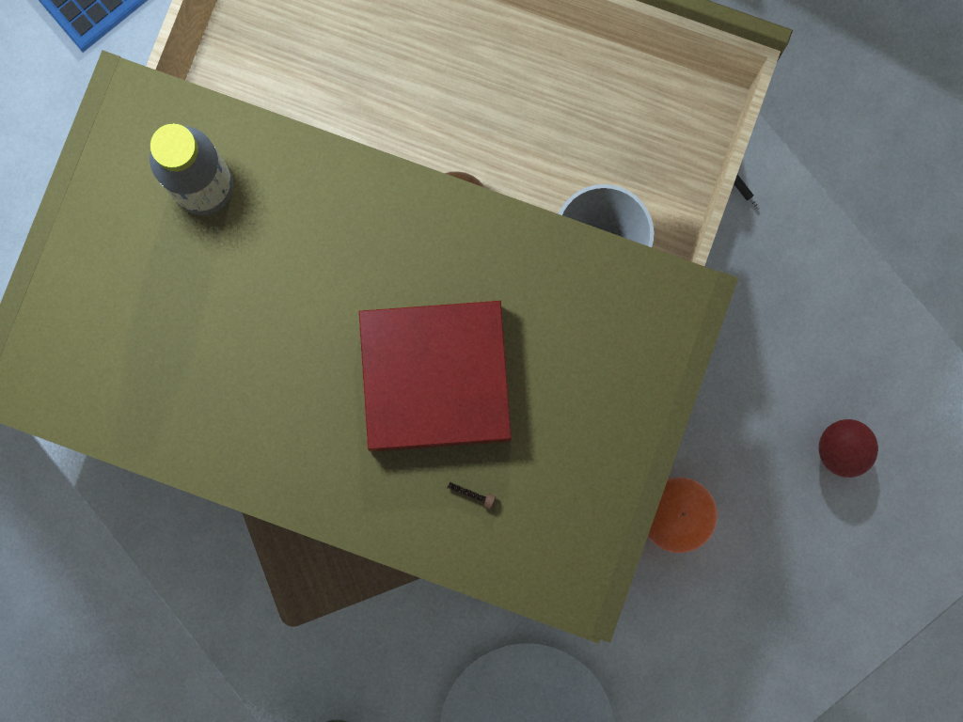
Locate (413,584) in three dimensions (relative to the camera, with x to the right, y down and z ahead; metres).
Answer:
(-0.067, 0.219, 1.613)

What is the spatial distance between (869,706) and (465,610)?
886mm

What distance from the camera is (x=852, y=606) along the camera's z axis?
1.611 m

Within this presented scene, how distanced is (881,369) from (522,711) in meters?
0.489

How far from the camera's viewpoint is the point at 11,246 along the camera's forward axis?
1651mm

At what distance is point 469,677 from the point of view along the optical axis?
1590mm

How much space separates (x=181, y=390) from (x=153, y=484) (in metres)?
0.430

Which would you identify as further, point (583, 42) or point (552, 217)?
point (583, 42)

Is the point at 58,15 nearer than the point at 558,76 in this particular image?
No

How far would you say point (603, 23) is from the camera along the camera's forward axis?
1348 mm

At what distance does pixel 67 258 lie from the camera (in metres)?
1.230

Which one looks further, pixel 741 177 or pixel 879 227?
pixel 879 227

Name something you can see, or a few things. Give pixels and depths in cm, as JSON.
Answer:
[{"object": "bolt", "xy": [473, 494], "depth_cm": 120.2}, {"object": "plug", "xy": [745, 191], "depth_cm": 164.9}]

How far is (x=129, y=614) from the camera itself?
2.280 meters

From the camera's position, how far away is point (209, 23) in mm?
1384

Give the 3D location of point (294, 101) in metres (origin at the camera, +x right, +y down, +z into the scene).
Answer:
(-0.156, -0.217, 1.377)

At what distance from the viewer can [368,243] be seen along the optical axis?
1.231 metres

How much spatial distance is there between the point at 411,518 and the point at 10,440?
1.256 m
